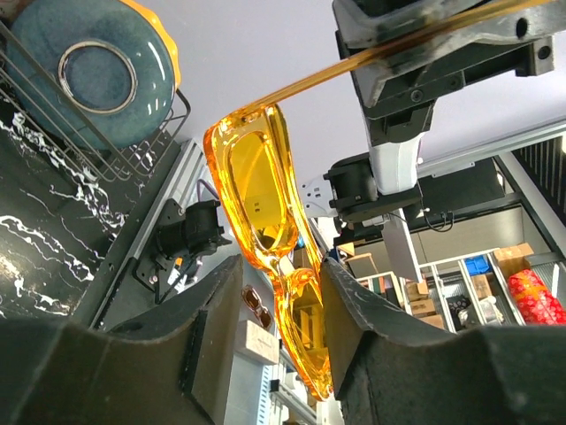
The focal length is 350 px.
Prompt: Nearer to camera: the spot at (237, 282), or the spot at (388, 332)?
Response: The spot at (388, 332).

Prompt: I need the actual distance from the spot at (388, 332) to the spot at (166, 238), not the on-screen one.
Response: 60.8 cm.

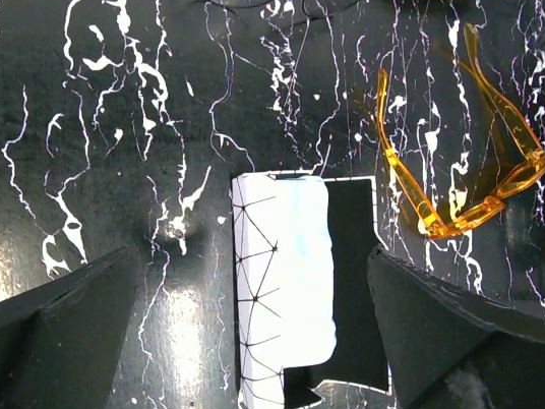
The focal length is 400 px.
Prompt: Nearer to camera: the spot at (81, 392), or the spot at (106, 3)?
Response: The spot at (81, 392).

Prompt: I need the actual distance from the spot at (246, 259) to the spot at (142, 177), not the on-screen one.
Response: 8.9 cm.

